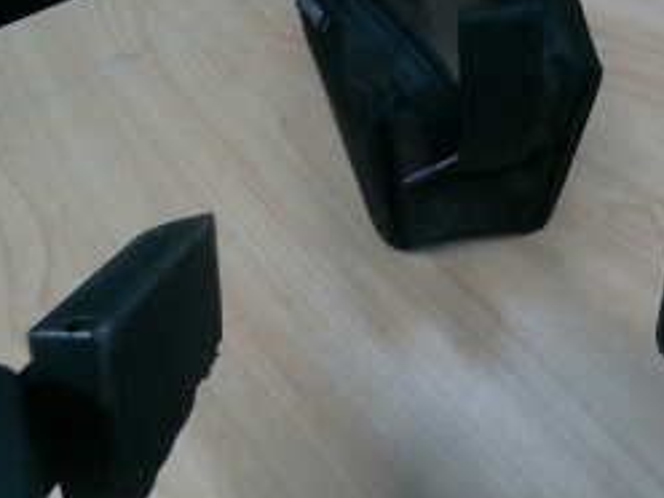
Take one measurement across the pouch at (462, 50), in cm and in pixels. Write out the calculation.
Actual size ≈ 7.3 cm
Endpoints: (326, 94), (581, 13)
Size in pixels = sqrt((581 - 326)^2 + (94 - 13)^2) = 268 px
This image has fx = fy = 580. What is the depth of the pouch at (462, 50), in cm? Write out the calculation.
Depth = focal length * actual size / size in pixels = 580 * 7.3 / 268 = 15.8 cm
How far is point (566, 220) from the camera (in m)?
0.19
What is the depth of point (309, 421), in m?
0.15
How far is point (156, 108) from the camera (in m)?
0.25
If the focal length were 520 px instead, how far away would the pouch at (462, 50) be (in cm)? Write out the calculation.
Depth = focal length * actual size / size in pixels = 520 * 7.3 / 268 = 14.2 cm
